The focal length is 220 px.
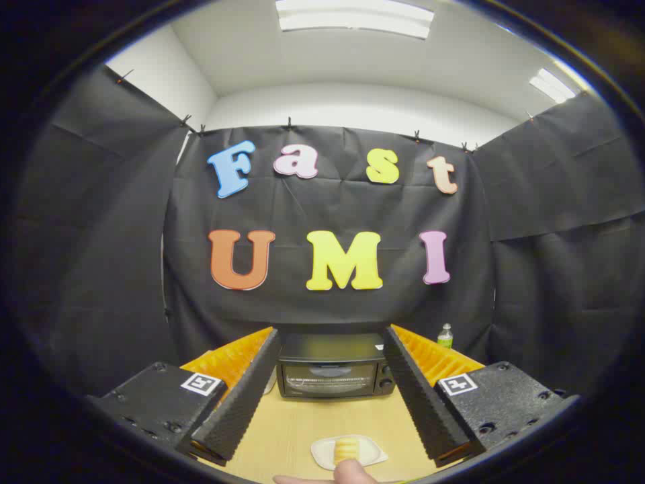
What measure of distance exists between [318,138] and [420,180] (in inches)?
25.41

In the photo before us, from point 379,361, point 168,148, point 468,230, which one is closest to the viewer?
point 379,361

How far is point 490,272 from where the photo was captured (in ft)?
3.13

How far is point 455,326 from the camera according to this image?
90.8cm

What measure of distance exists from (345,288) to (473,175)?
115.7 centimetres

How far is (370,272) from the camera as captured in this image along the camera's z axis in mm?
968

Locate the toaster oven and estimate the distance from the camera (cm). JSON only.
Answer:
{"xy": [332, 368], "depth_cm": 47.8}

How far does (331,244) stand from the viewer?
0.99 meters

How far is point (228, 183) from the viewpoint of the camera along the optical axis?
0.98 metres

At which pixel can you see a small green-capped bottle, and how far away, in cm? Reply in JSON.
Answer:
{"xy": [445, 335], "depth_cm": 64.2}

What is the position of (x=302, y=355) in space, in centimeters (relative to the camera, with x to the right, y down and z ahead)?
(-5.9, 35.8, 51.5)

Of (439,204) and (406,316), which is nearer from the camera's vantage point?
(406,316)

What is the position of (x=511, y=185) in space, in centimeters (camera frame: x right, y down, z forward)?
(109.2, -39.1, 84.2)

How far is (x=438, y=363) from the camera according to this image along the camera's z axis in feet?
0.27

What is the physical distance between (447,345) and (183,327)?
1.17 metres

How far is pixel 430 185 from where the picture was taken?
1089 millimetres

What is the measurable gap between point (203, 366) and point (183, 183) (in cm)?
116.6

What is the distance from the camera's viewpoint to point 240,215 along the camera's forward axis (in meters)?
0.96

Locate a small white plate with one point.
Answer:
(369,449)

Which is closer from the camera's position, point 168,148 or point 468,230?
point 168,148
